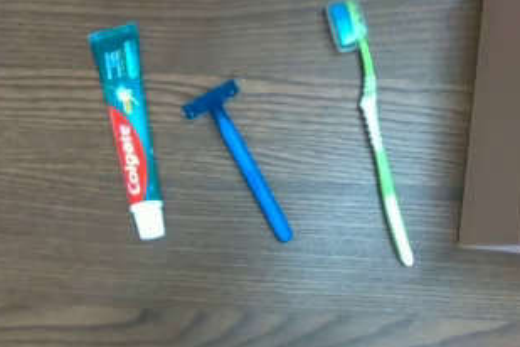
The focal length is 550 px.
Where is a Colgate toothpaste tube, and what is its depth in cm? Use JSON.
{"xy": [113, 42], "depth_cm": 36.7}
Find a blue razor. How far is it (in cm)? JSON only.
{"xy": [211, 101], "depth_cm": 36.5}
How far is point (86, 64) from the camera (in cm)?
37.5
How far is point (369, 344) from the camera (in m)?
0.373
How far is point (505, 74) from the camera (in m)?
0.325
